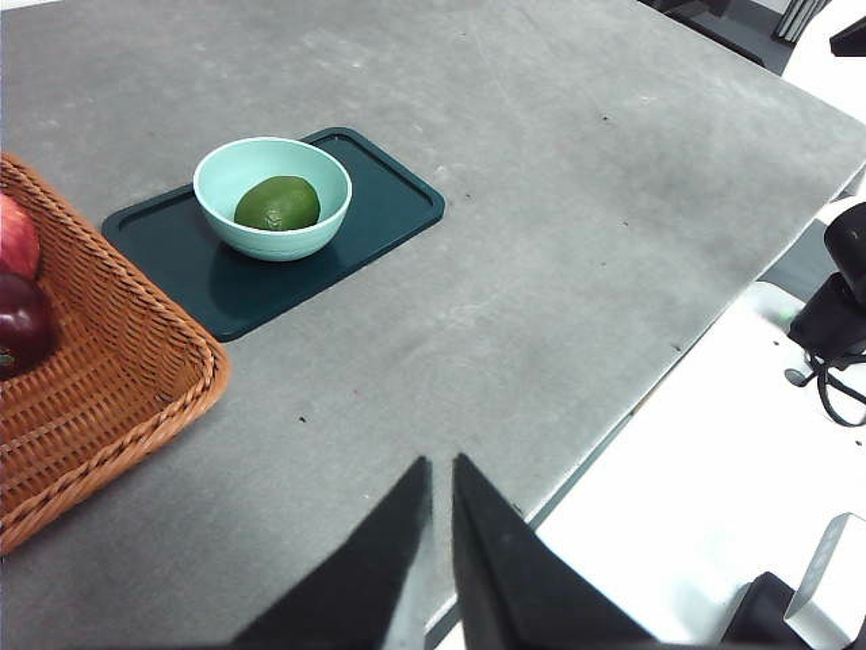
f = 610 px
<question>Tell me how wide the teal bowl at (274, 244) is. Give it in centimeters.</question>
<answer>11.8</answer>
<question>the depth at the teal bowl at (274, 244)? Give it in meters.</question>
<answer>0.470</answer>
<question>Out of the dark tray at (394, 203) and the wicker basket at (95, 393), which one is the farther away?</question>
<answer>dark tray</answer>
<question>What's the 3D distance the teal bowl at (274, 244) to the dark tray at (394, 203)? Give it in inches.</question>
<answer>5.8</answer>
